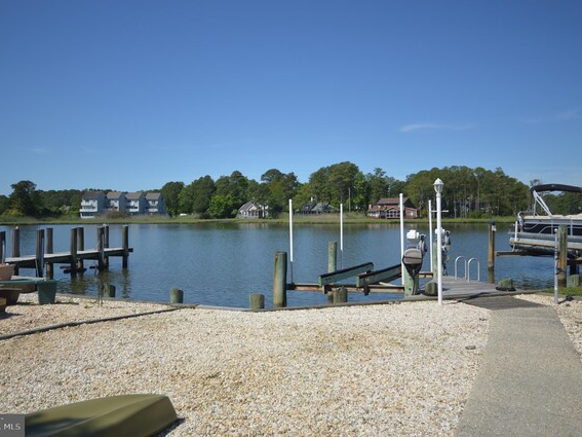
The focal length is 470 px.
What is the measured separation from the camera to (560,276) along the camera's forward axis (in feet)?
60.7

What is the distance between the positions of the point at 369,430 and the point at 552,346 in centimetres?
455

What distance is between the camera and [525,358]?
6.99 meters

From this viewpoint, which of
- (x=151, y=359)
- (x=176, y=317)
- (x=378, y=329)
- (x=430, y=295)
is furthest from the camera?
(x=430, y=295)

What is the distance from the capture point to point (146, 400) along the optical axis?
4.84 meters

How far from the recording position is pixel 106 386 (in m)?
6.13

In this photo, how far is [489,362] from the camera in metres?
6.87

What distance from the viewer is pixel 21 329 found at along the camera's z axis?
8.97 m

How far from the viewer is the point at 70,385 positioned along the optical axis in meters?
6.18

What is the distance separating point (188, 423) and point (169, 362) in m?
2.20

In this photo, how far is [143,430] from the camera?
457 cm

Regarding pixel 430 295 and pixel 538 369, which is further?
pixel 430 295

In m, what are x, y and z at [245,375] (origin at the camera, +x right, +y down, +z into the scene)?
(-0.61, 2.12, 6.35)

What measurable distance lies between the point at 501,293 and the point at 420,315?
384 cm

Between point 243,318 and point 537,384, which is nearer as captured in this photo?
point 537,384

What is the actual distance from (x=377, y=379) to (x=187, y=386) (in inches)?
96.9

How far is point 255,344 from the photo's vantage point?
26.2 ft

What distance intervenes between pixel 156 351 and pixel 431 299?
7.66 metres

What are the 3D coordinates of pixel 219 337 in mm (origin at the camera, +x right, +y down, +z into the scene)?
(-1309, 2168, 8547)

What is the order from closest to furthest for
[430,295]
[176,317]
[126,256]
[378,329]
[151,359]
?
[151,359]
[378,329]
[176,317]
[430,295]
[126,256]

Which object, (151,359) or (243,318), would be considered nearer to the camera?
(151,359)

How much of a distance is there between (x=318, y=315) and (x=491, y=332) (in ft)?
12.2

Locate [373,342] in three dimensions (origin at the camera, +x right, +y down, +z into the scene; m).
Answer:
(1.39, 2.11, 8.03)
